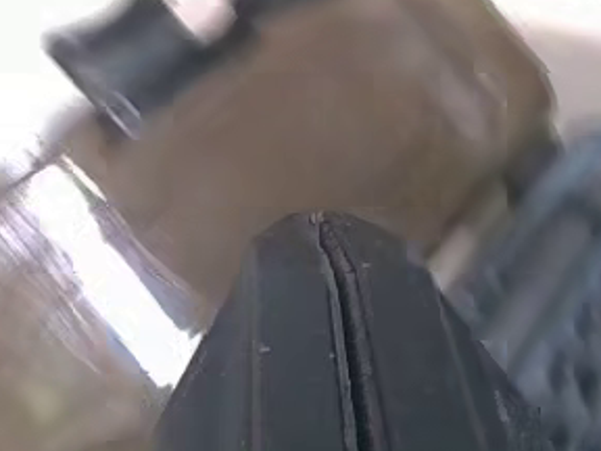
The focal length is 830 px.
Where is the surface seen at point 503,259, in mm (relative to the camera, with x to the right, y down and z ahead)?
(48, 8, 201)

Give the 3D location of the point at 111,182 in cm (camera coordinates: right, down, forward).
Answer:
(-3.7, -0.8, 15.8)

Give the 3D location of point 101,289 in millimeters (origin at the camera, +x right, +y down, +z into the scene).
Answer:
(-36, 12, 149)

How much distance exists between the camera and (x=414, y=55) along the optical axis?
214 mm

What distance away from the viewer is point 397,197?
0.201 metres

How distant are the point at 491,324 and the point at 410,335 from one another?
0.122 m

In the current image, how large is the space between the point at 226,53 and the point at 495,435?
0.128 m

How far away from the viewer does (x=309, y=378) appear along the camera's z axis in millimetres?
65

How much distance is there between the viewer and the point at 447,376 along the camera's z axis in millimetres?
67

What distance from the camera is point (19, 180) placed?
0.151 m

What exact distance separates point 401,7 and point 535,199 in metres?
0.060

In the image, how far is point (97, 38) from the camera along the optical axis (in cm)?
15.7

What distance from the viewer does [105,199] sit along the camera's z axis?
0.156m

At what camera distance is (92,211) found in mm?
154

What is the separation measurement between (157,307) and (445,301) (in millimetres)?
87

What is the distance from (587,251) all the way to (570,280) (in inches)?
0.45

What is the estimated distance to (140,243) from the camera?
15.7 cm

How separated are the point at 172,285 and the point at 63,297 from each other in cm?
2.1
